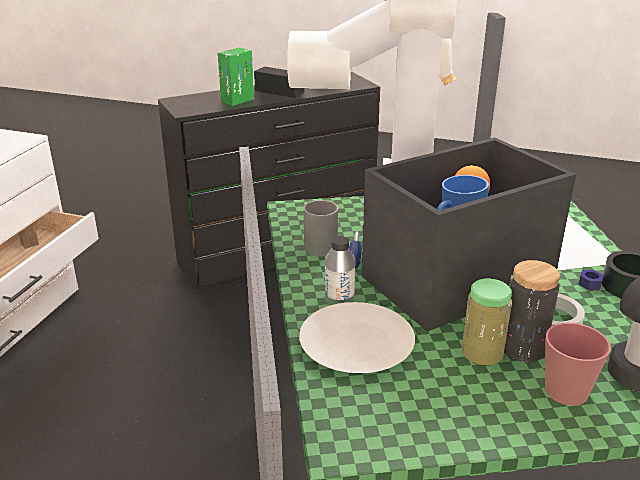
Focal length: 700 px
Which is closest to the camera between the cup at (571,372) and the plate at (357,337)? the cup
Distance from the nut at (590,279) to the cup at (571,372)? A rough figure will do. 0.3m
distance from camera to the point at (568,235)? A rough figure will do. 1.5m
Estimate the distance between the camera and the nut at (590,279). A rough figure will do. 1.3m
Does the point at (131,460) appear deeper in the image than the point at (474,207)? yes
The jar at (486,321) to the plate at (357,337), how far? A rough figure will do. 0.2m
